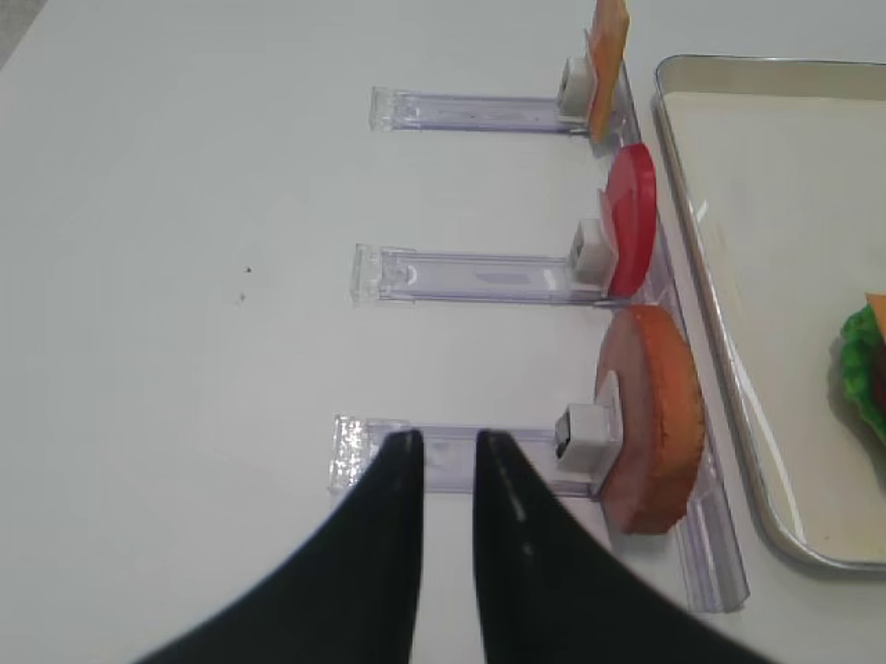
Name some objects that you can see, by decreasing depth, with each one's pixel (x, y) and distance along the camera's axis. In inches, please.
1. beige tray: [778, 177]; 18.1 in
2. brown toy bun: [648, 487]; 9.9 in

